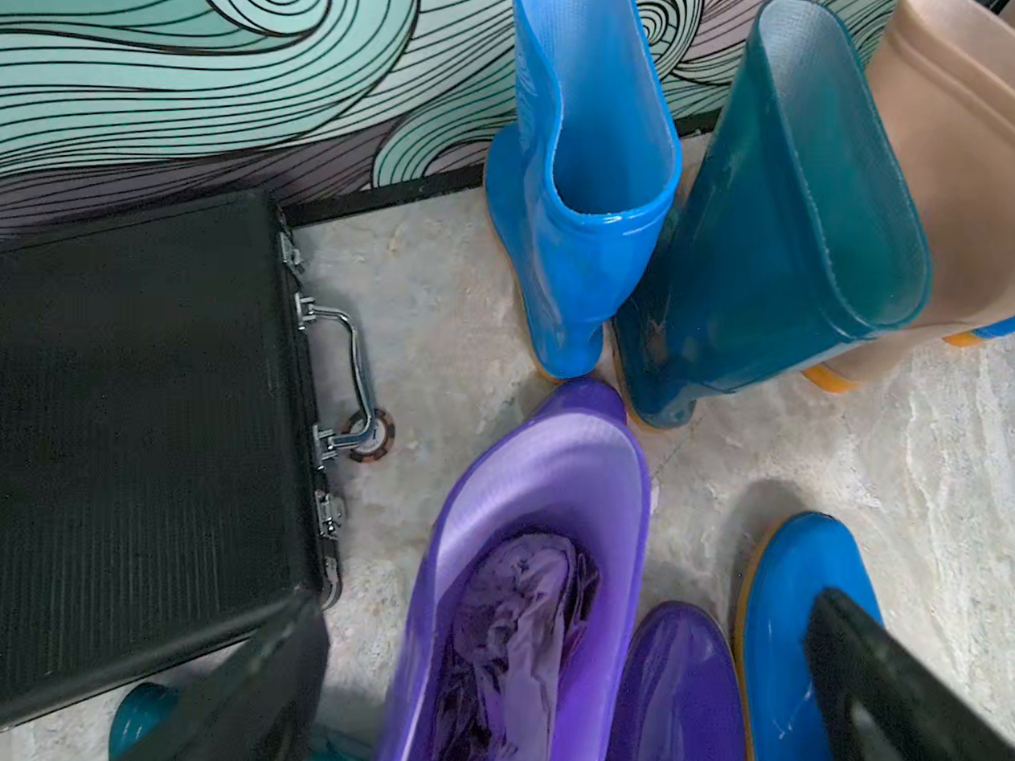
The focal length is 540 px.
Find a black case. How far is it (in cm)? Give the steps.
Position in the image: (136, 525)
Opposite edges: (66, 229), (129, 680)
Size in the image = √((129 − 66)² + (680 − 229)²) = 455 px
Physical size ≈ 29.2 cm
Distance from the camera = focal length × physical size / size in the image = 540 × 29.2 / 455 = 34.7 cm
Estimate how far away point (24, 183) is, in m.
0.414
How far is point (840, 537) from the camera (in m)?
0.378
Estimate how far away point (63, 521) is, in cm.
32.2
